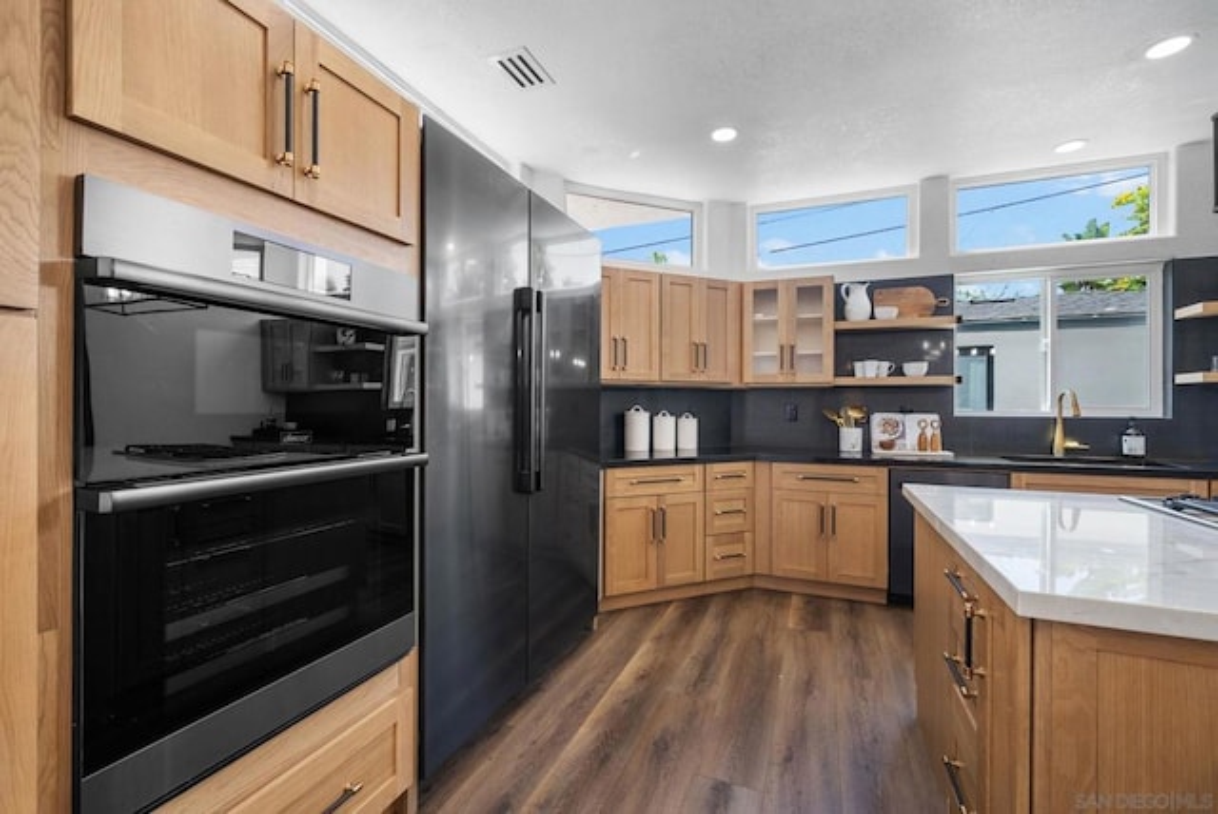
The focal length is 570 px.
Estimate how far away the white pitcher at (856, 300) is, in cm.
410.5
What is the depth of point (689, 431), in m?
4.22
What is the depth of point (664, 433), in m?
4.10
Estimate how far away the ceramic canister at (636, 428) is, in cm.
401.2
